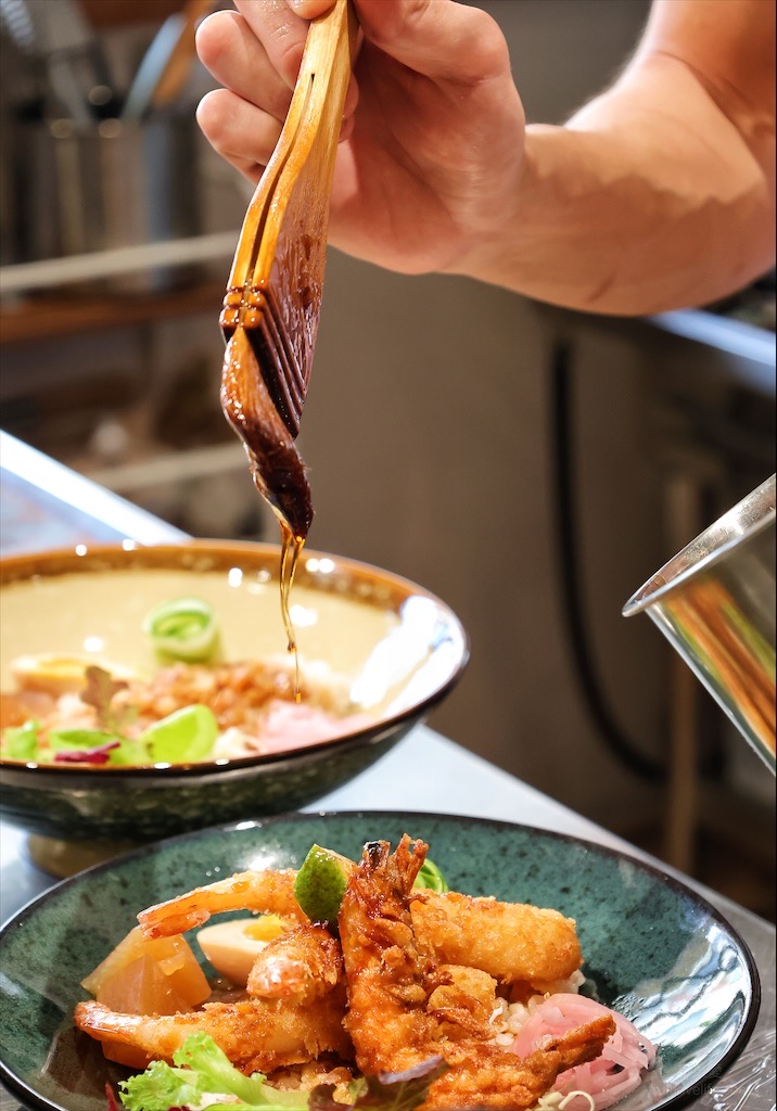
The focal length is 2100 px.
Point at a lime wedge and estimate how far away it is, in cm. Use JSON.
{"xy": [322, 883], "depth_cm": 61.6}
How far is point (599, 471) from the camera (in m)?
1.955
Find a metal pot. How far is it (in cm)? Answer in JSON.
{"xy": [107, 190], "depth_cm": 162.9}
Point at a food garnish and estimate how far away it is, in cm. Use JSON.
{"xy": [183, 629], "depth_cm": 88.2}
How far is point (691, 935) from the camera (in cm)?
64.6
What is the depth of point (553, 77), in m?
1.870
